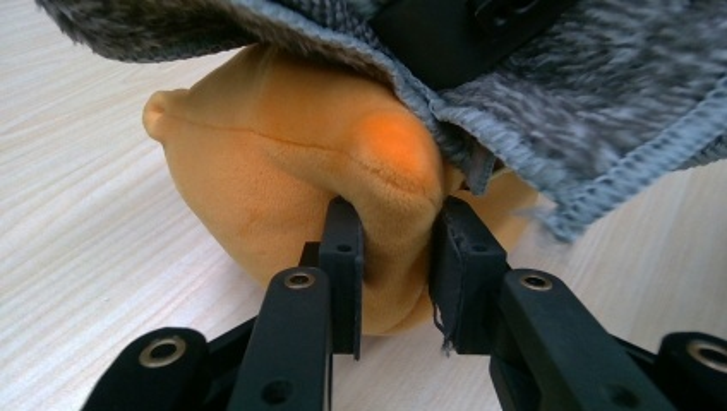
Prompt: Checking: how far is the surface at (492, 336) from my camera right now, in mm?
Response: Approximately 76 mm.

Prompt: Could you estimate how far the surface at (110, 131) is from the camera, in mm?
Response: The surface at (110, 131) sits about 224 mm away.

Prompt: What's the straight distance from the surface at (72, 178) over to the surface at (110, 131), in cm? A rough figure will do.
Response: About 4 cm, straight-line.

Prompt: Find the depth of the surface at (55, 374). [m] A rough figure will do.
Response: The depth is 0.14 m.

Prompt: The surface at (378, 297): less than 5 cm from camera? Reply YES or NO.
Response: NO.

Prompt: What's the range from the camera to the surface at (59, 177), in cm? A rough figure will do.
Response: Close to 20 cm.

